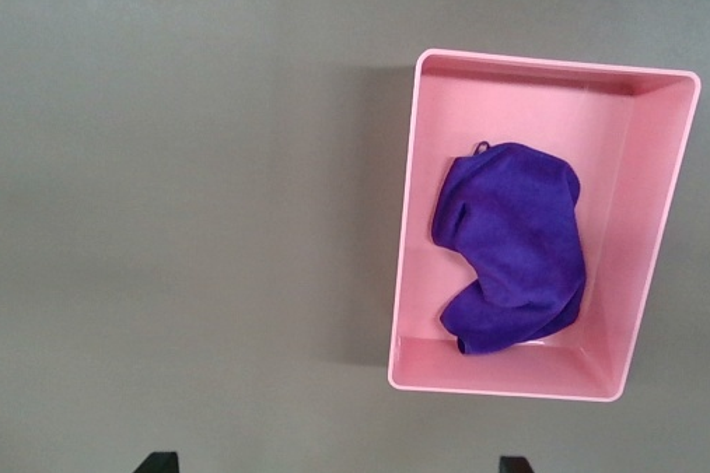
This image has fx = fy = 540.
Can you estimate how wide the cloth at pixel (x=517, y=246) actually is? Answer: It measures about 5.5 inches.
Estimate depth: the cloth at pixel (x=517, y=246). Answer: The cloth at pixel (x=517, y=246) sits about 22.6 inches away.
